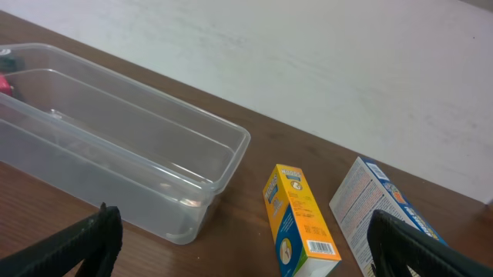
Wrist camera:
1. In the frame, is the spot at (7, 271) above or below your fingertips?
Below
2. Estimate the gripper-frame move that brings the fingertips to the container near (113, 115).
186 mm left; 47 mm down; 259 mm forward
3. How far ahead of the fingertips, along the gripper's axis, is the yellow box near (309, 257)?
Approx. 96 mm
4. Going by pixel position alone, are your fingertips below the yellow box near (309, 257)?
No
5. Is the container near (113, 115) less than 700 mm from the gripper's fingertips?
Yes
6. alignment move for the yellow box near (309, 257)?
61 mm right; 130 mm down
